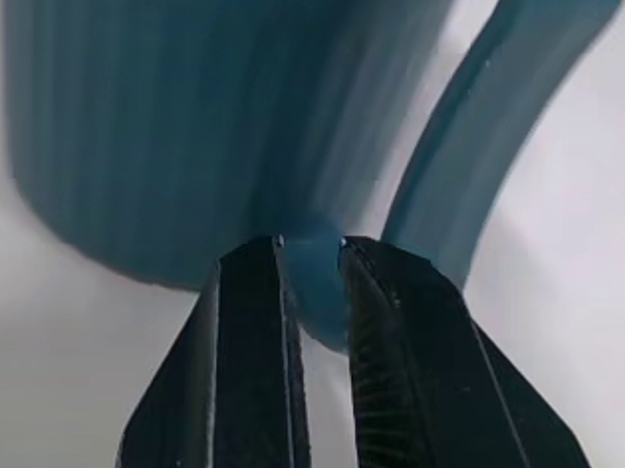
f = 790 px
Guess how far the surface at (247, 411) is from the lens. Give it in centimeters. 6.3 cm
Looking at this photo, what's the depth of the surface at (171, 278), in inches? 5.7 in
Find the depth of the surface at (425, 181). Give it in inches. 3.8 in
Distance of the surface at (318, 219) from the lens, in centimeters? 14.0 cm
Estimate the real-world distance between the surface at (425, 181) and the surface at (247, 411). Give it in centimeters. 4.4 cm
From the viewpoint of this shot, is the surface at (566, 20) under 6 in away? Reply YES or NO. YES
